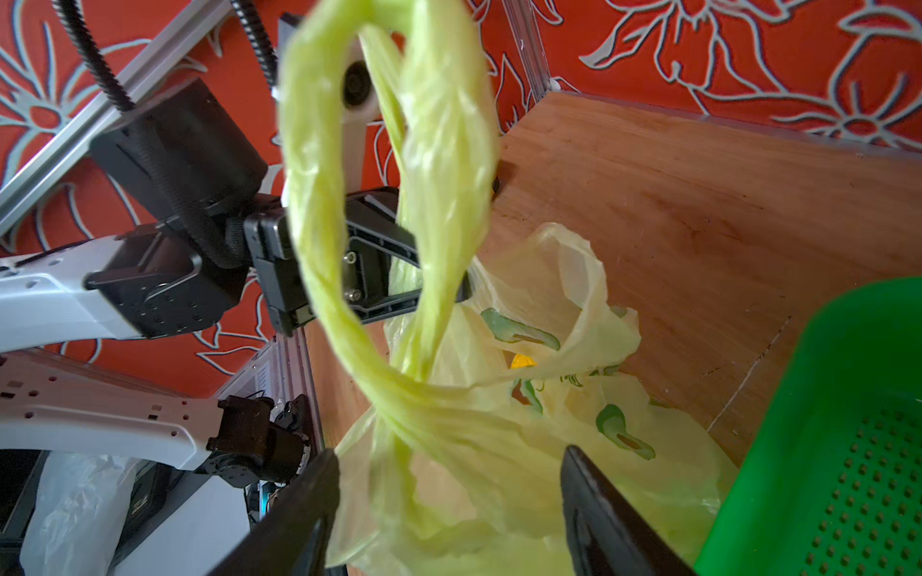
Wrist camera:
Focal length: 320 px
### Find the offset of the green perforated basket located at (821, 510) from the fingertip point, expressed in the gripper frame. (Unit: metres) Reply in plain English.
Approximately 0.262 m to the right, 0.151 m down and 0.077 m forward.

